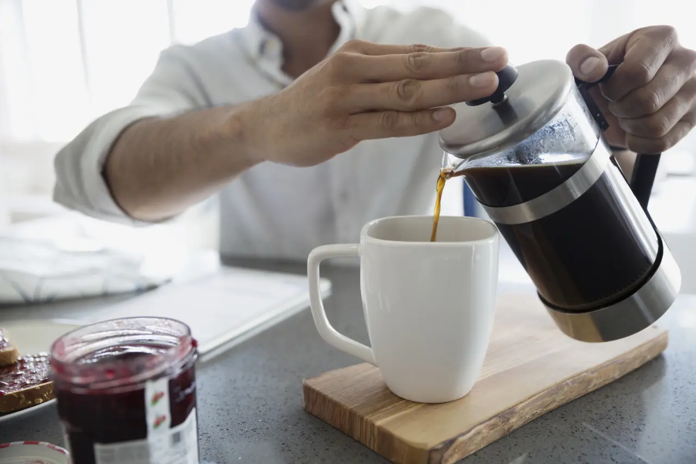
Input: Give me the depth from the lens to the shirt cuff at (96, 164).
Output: About 79.5 centimetres.
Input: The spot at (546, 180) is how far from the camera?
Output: About 44.1 centimetres.
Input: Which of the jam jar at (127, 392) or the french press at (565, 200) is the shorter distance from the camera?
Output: The jam jar.
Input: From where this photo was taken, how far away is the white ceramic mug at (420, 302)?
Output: About 43.3 centimetres.
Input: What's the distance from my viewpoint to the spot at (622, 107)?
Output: About 57.3 centimetres.
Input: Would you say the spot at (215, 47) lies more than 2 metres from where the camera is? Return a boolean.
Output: False
